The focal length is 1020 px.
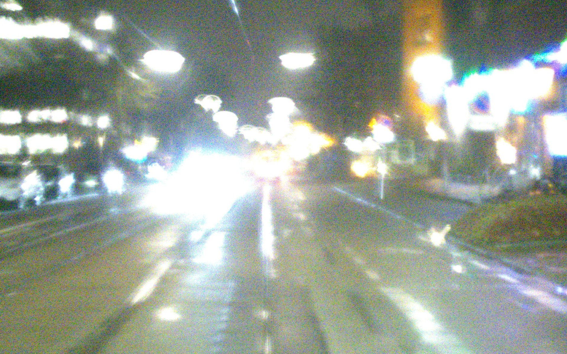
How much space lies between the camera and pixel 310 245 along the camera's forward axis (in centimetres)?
1998

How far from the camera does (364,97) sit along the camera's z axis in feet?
132

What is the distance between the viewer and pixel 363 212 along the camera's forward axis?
4030cm

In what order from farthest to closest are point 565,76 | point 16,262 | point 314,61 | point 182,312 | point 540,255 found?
point 314,61 > point 565,76 > point 540,255 > point 16,262 > point 182,312

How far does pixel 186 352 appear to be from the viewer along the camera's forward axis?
8623mm

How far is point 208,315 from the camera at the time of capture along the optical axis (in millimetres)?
10728

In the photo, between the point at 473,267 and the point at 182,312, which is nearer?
the point at 182,312

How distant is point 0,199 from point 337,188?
12997mm

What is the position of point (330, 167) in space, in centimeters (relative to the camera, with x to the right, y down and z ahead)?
(184, -39, 4028)

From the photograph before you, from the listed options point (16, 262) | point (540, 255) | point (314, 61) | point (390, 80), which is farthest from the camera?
point (314, 61)

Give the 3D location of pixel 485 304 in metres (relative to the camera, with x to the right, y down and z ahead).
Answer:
(2.36, 1.48, 11.95)

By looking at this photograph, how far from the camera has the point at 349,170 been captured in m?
40.4

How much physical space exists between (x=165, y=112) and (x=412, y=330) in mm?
63745

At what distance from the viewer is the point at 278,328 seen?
9819mm

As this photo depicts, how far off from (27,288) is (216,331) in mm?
4169

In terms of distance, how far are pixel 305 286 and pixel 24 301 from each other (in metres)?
3.68

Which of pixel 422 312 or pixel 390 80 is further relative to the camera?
pixel 390 80

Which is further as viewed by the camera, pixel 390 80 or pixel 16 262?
pixel 390 80

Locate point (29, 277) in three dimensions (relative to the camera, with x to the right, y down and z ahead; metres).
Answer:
(-3.55, 1.39, 14.31)

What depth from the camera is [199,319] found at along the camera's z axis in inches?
409

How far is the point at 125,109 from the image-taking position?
6709 centimetres

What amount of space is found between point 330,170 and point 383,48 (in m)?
5.18

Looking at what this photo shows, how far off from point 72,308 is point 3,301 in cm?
105
